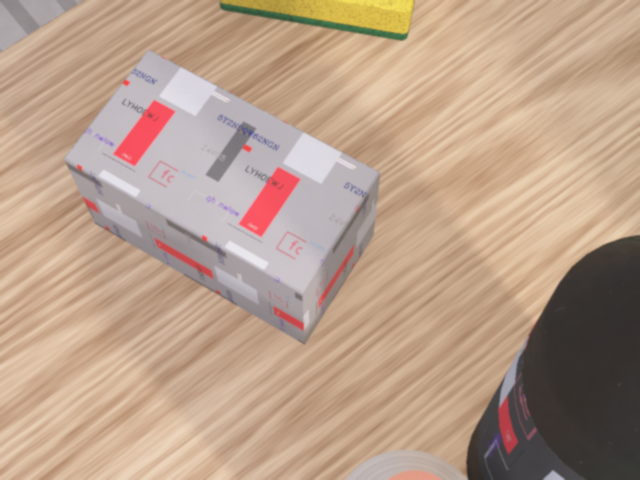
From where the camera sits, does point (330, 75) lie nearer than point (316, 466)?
no
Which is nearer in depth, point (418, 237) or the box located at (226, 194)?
the box located at (226, 194)
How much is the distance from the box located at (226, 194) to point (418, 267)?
11.6 cm
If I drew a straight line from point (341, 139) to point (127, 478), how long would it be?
20.3 cm
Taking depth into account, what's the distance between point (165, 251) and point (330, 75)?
13.9 cm
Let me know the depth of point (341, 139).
55.9 cm
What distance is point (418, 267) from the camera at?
53.1 cm
